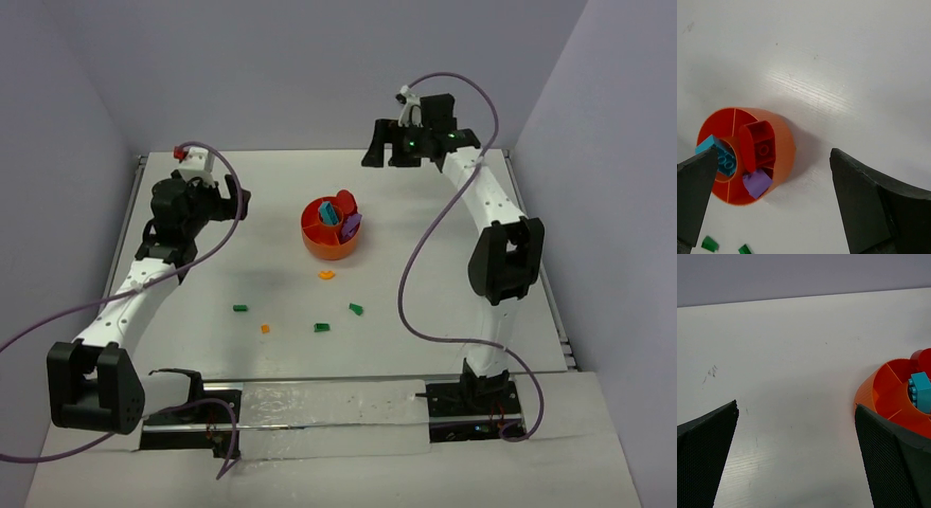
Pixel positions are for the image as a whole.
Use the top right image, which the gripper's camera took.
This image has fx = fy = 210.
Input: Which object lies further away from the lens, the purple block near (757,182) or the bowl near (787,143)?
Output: The more distant is the bowl.
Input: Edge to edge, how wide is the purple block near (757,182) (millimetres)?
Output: That'd be about 33 millimetres.
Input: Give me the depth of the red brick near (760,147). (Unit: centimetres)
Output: The camera is 25.6 centimetres from the red brick near (760,147).
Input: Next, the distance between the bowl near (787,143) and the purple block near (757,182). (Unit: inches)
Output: Around 3.2 inches.
